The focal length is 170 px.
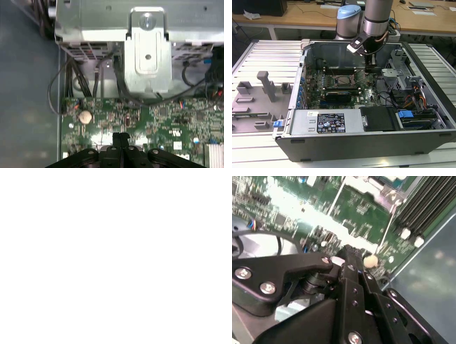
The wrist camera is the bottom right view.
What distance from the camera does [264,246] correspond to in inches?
9.07

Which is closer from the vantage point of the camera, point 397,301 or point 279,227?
point 397,301

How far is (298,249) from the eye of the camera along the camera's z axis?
0.195m

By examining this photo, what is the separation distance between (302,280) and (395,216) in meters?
0.141

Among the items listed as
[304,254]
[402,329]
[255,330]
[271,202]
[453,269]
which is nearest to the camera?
[255,330]

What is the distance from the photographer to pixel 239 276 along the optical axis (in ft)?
0.210

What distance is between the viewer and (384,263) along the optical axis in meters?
0.233

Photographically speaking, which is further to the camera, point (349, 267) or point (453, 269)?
point (453, 269)

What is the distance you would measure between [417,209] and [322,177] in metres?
0.108

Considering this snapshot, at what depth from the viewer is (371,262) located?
0.737ft

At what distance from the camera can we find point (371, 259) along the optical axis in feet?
0.729

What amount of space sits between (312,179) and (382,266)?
0.458 feet

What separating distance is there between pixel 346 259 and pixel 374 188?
9.0 cm

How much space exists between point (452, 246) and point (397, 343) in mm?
146

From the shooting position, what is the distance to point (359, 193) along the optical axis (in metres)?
0.185

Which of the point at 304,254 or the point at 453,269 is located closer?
the point at 304,254

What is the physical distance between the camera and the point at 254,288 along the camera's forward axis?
6.3 centimetres

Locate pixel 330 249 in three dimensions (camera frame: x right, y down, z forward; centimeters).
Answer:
(-1.8, -1.4, 22.0)

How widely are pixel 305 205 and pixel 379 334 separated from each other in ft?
0.517

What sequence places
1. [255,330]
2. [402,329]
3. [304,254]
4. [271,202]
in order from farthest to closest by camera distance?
[271,202] → [304,254] → [402,329] → [255,330]

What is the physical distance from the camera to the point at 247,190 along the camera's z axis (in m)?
0.179

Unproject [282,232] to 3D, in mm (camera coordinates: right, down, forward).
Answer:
(-75, -33, 207)

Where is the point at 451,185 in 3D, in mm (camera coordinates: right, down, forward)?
(111, -77, 182)
